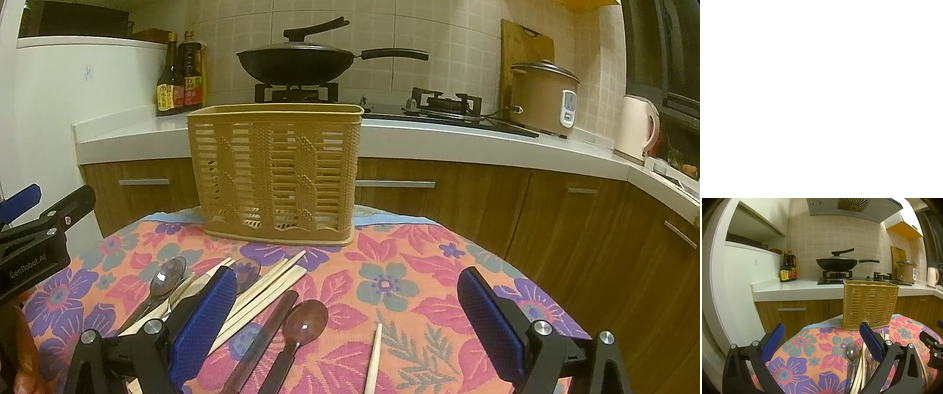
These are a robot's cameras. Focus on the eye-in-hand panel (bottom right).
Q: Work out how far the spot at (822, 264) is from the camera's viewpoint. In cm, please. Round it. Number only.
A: 61
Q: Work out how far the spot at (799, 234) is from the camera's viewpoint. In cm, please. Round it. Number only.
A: 81
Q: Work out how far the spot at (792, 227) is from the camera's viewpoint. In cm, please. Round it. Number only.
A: 78
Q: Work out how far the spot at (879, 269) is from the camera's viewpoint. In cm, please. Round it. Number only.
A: 92
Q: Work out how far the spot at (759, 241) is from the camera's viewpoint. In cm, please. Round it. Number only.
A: 71
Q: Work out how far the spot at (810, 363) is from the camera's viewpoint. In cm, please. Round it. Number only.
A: 16
